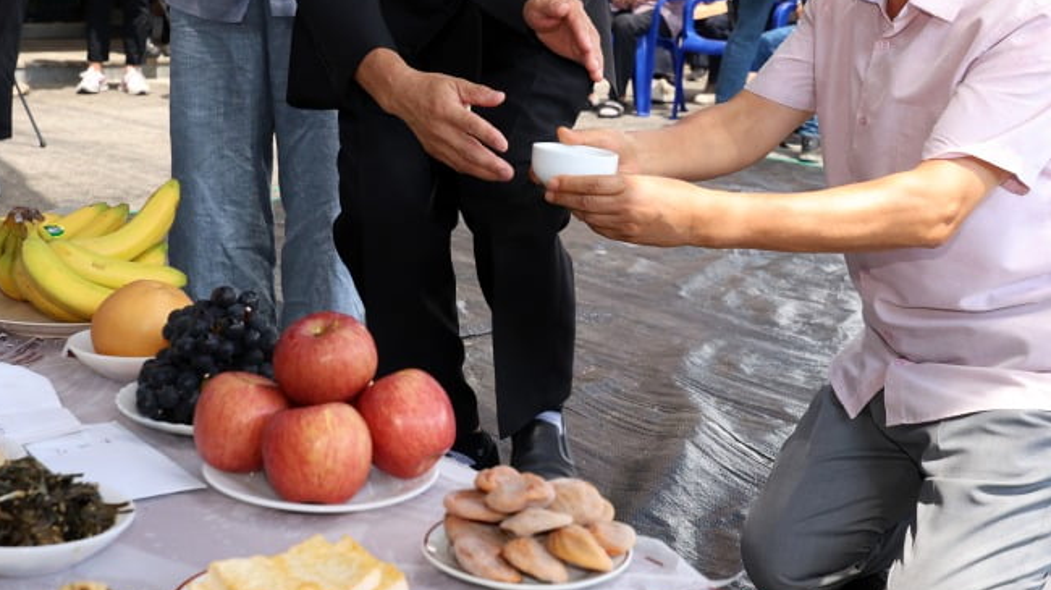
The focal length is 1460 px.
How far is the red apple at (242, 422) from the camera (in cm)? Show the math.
Edge pixels: (239, 372), (239, 474)
Physical size: about 12.2 cm
Size in pixels = 474 - 372 = 102 px
Depth = focal length * physical size / size in pixels = 1460 * 12.2 / 102 = 174.6 cm
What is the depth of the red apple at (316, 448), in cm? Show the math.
Edge pixels: (260, 452), (372, 452)
Physical size: about 12.7 cm
Size in pixels = 372 - 260 = 112 px
Depth = focal length * physical size / size in pixels = 1460 * 12.7 / 112 = 165.6 cm
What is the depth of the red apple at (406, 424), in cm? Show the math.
Edge pixels: (392, 373), (422, 475)
Physical size: about 12.7 cm
Size in pixels = sqrt((422 - 392)^2 + (475 - 373)^2) = 106 px
Depth = focal length * physical size / size in pixels = 1460 * 12.7 / 106 = 174.9 cm
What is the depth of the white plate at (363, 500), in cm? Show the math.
Edge pixels: (204, 482), (434, 485)
Physical size: about 27.0 cm
Size in pixels = sqrt((434 - 204)^2 + (485 - 482)^2) = 230 px
Depth = focal length * physical size / size in pixels = 1460 * 27.0 / 230 = 171.4 cm
